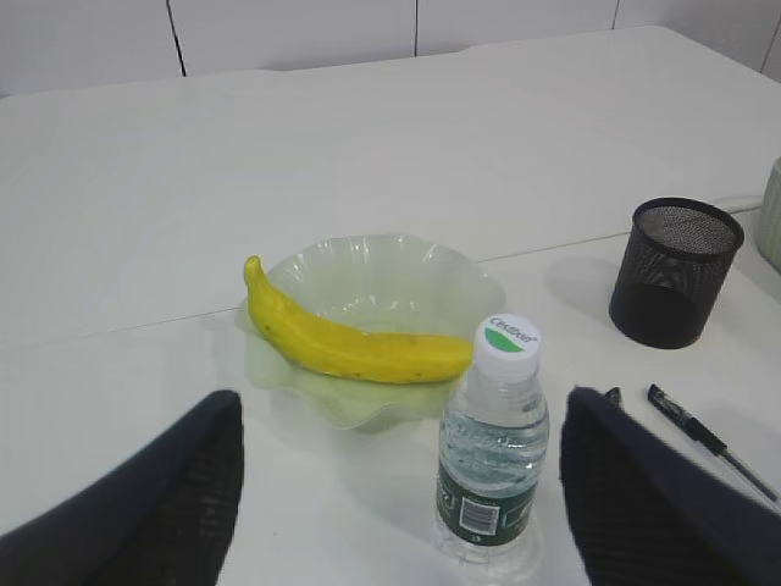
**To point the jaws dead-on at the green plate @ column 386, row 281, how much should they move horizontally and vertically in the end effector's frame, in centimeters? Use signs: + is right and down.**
-1.0, 13.6

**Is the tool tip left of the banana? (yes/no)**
No

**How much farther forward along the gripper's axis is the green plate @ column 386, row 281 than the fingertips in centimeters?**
41.8

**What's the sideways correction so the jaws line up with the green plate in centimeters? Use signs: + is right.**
-1.0

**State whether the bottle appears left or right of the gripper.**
right

